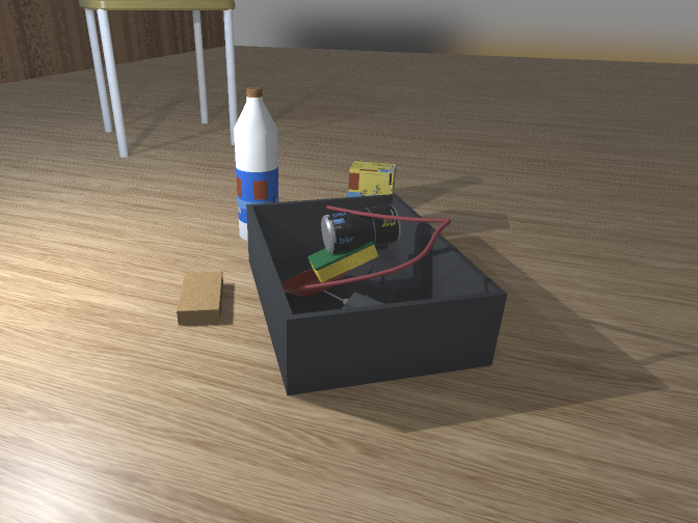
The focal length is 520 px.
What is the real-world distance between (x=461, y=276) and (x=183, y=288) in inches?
17.88

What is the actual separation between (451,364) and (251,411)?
285 millimetres

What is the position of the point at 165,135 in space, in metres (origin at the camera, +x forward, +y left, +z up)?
(1.894, 0.689, 0.475)

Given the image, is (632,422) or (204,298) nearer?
(632,422)

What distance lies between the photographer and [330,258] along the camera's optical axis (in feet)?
2.804

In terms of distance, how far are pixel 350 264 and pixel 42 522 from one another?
54.2 centimetres

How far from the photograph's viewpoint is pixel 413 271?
973 millimetres

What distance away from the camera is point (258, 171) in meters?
1.028

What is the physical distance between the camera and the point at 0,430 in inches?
23.30

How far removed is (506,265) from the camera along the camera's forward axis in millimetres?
1055

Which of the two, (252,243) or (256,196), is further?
(256,196)

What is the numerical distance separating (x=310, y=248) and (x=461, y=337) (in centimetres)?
41.0

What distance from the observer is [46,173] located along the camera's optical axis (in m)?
1.448

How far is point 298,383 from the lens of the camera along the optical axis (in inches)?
26.60

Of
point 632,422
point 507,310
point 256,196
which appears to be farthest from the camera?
point 256,196

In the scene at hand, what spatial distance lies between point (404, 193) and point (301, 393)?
2.747 feet

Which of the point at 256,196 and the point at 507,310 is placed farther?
the point at 256,196

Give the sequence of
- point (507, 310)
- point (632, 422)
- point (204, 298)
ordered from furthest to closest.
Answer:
point (507, 310)
point (204, 298)
point (632, 422)

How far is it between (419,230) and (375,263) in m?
0.133

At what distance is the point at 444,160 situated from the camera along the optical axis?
67.44 inches

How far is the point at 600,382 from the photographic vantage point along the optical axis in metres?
0.746

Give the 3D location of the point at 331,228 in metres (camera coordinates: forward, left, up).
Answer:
(0.836, 0.028, 0.053)

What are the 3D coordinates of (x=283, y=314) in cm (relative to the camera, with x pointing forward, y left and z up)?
(64.8, 8.3, -6.8)
